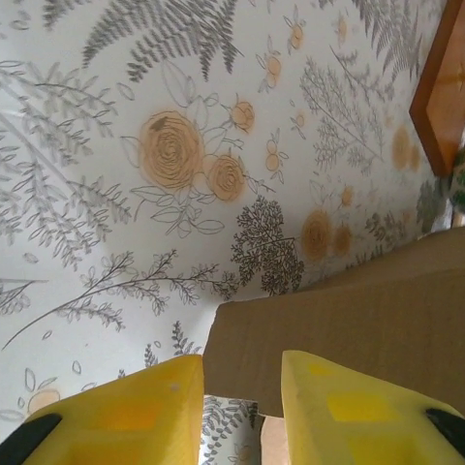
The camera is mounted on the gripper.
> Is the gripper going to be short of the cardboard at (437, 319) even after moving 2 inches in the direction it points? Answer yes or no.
No.
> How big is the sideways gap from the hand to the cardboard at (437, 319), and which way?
Right by 6.8 centimeters.
